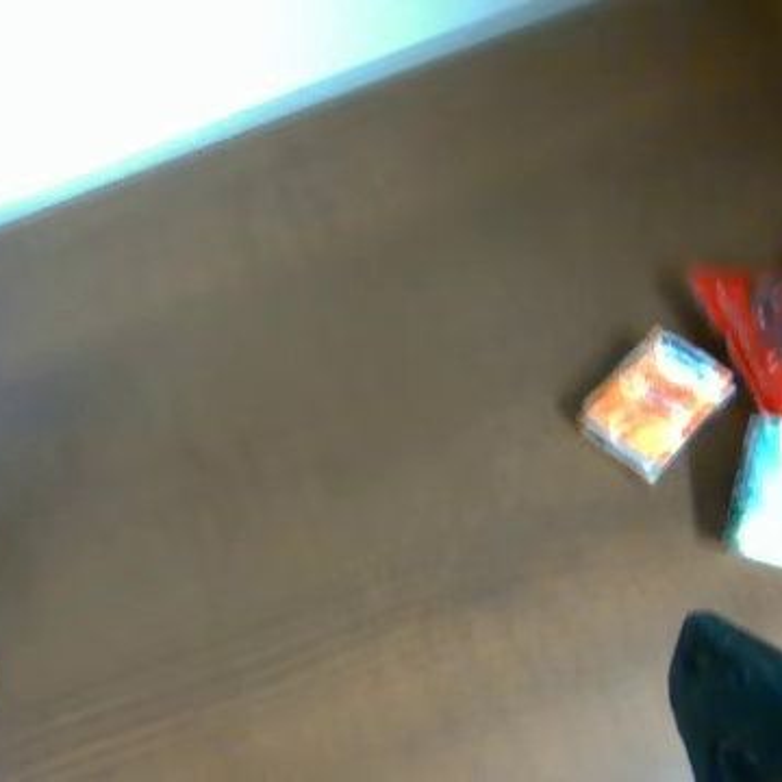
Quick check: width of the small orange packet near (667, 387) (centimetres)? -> About 5.7 centimetres.
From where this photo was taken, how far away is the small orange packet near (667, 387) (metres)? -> About 0.416 metres.
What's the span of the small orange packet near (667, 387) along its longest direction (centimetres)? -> About 8.2 centimetres.
